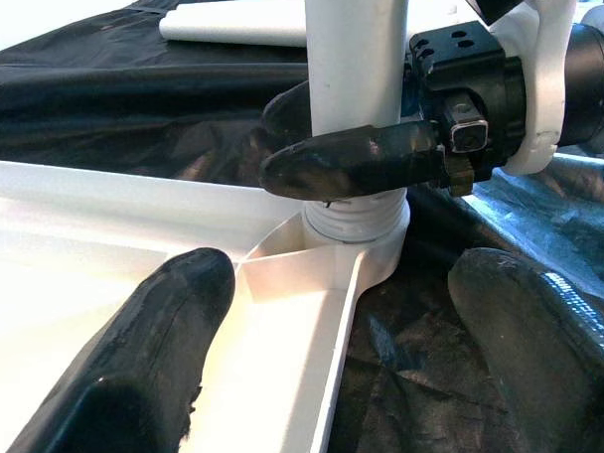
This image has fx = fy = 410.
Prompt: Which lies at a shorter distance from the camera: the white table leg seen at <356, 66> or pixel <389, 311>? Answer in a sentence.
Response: The white table leg seen at <356, 66> is closer to the camera.

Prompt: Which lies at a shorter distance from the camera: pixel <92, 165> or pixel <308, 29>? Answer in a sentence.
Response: Pixel <308, 29> is closer to the camera.

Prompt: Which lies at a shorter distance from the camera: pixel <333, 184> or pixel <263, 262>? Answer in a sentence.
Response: Pixel <333, 184> is closer to the camera.

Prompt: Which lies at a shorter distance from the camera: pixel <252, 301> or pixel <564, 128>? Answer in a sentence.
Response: Pixel <564, 128> is closer to the camera.

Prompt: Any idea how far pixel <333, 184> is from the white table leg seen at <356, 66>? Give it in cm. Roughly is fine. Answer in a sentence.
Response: I get 4 centimetres.

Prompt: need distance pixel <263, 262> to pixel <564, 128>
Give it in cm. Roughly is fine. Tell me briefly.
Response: Just about 13 centimetres.

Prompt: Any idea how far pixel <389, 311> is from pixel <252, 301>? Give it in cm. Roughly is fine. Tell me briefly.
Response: ~6 centimetres

